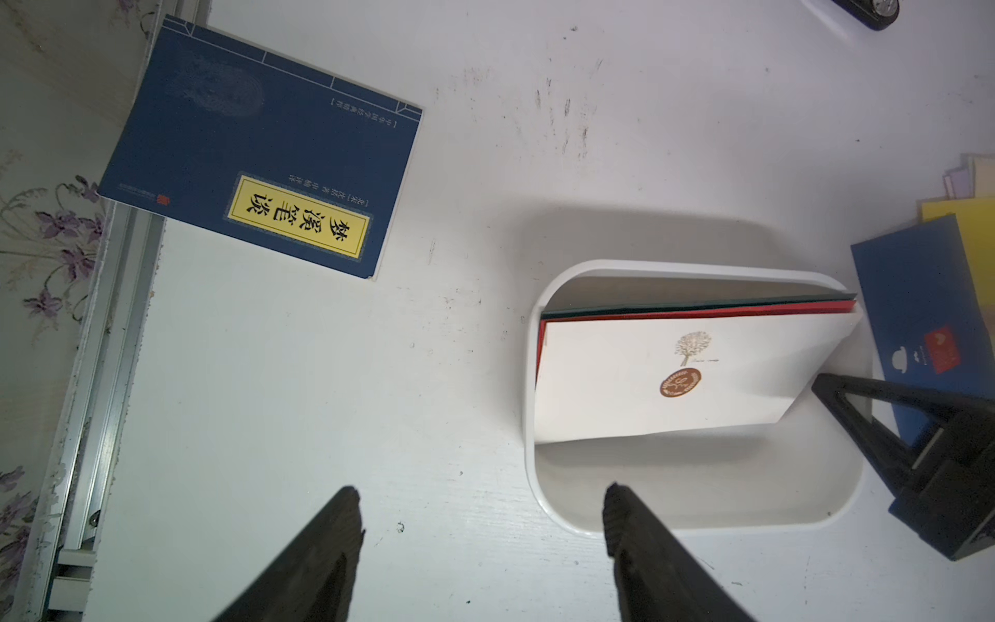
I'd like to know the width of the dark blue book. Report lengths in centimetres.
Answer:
12.9
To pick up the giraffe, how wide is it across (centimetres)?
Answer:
No giraffe in view.
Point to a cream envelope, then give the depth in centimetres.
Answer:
x=671, y=386, 24.1 centimeters
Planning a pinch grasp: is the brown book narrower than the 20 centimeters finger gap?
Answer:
Not visible.
